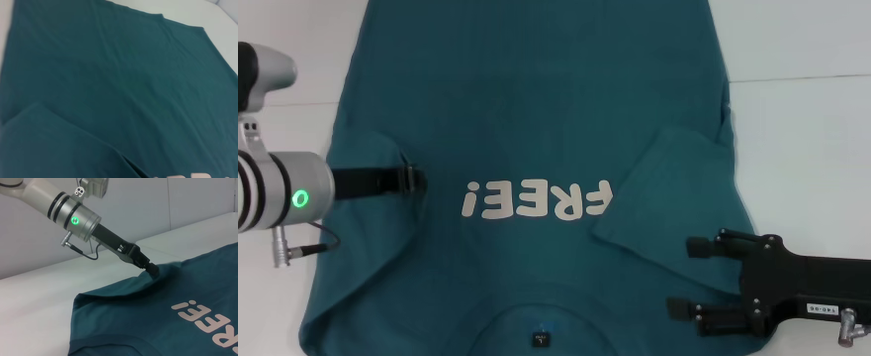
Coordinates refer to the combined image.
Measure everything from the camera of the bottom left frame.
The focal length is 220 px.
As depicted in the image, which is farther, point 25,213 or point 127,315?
point 25,213

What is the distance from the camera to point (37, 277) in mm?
721

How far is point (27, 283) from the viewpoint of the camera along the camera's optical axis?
68.5cm

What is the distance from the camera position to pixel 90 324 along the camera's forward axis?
0.429m

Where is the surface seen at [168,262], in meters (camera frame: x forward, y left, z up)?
(0.671, -0.140, 0.016)

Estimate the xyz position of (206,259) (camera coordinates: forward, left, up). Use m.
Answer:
(0.644, -0.241, 0.025)

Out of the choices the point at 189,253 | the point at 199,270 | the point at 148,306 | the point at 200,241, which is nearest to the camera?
the point at 148,306

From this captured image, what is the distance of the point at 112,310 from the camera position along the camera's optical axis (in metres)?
0.464

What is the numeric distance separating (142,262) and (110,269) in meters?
0.233

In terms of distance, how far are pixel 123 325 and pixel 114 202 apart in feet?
1.958

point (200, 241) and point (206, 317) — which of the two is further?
point (200, 241)

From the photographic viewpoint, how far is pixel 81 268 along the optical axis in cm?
74.4

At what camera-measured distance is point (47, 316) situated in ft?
1.599

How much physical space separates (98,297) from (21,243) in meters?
0.421

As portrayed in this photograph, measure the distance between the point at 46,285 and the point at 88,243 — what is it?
29.5 centimetres

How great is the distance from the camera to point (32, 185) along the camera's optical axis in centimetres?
39.1

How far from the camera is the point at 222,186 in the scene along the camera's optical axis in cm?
109.2
